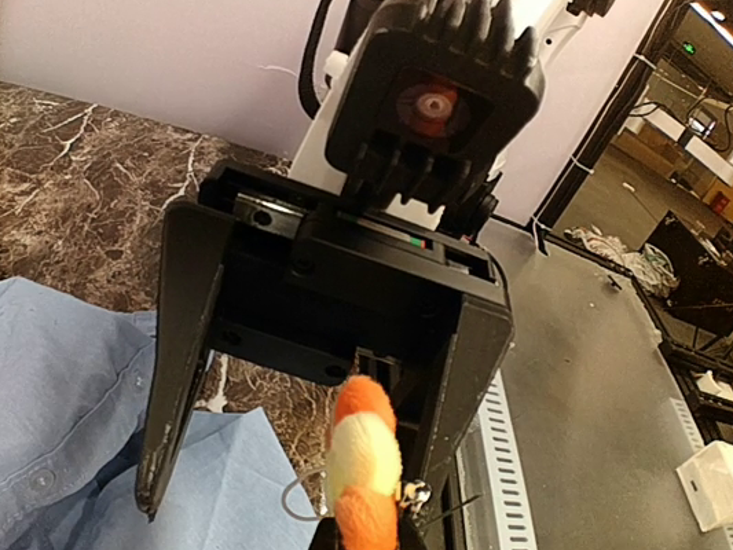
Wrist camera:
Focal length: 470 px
Give me the depth of the spot at (655, 256). 329 cm
Next, the distance between the spot at (212, 359) and the spot at (626, 499). 43 cm
Give the depth of the spot at (718, 242) relative to the camera. 331 cm
the spot at (249, 29) vs the spot at (212, 359), which is further away The spot at (249, 29)
What is the distance between the camera and the spot at (659, 182)? 520 cm
